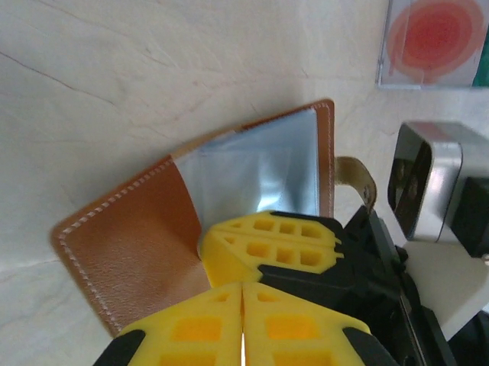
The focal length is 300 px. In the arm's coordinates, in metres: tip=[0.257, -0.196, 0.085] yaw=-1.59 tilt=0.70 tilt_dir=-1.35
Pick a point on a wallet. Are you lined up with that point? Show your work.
Wallet: at (127, 248)
Spot straight below the gripper: (162, 233)
Gap right in the picture ~ -0.016 m
Gap up in the picture ~ 0.000 m
Picture right, in the arm's axes = (cos(yaw), sin(yaw)) = (cos(-1.59), sin(-1.59)) = (-0.019, -1.000)
Picture up, in the arm's axes = (-sin(yaw), cos(yaw)) = (1.000, -0.019)
Move = gap right * picture right + gap up * picture up = -0.016 * (-0.019, -1.000) + 0.000 * (1.000, -0.019) = (0.000, 0.016) m
New position = tip + move = (0.257, -0.196) + (0.000, 0.016) = (0.257, -0.180) m
Length of the move = sqrt(0.000**2 + 0.016**2) = 0.016 m
Lined up (within 0.02 m)? 0.016 < 0.02, so yes
